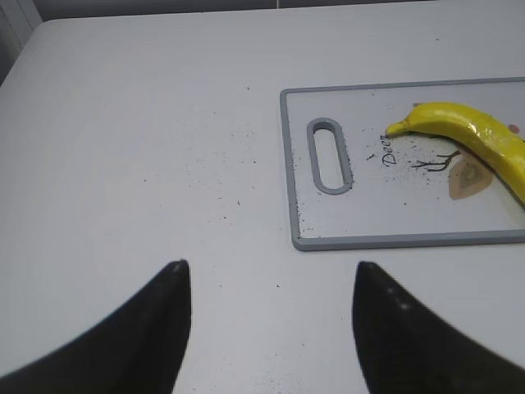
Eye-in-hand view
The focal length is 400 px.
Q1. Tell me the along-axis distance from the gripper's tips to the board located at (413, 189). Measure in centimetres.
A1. 28 cm.

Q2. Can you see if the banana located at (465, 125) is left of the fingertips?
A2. No.

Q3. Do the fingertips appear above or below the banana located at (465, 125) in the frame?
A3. Below.

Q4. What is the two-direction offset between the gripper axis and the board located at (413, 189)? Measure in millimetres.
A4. Right by 143 mm, down by 73 mm.

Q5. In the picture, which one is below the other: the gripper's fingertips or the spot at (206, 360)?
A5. The spot at (206, 360).

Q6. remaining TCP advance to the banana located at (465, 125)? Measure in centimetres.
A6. 31 cm.

